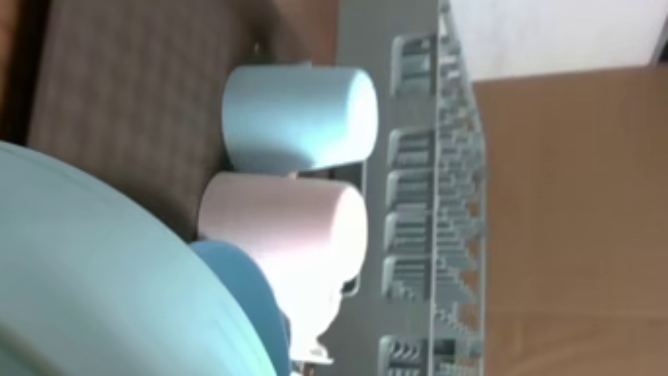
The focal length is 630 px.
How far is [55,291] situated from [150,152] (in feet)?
0.893

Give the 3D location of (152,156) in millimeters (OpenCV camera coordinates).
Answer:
(-94, -16, 325)

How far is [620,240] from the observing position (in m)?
1.042

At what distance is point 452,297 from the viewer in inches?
37.09

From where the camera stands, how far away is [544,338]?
3.431ft

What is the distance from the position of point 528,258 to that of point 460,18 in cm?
41.5

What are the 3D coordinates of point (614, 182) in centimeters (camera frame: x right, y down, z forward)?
(45.3, -0.7, 106.5)

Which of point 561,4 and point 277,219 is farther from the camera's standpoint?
point 561,4

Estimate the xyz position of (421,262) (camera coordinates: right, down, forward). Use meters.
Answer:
(0.075, 0.066, 0.558)

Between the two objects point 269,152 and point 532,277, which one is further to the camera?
point 532,277

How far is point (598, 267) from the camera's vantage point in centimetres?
104.3

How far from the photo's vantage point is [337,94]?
1.271ft

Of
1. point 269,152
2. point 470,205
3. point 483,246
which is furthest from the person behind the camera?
point 483,246

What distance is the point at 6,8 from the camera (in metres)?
0.239

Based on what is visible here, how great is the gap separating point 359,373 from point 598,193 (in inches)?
26.84

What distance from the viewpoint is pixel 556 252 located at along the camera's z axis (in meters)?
1.068

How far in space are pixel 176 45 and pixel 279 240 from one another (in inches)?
4.80

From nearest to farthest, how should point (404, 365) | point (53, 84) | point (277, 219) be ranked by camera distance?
point (53, 84)
point (277, 219)
point (404, 365)

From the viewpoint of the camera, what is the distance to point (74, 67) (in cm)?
27.0

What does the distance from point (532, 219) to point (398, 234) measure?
0.591 meters

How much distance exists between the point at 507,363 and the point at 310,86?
80.6 cm

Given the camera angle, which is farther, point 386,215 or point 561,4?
point 561,4

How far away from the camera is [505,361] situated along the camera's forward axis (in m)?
1.055
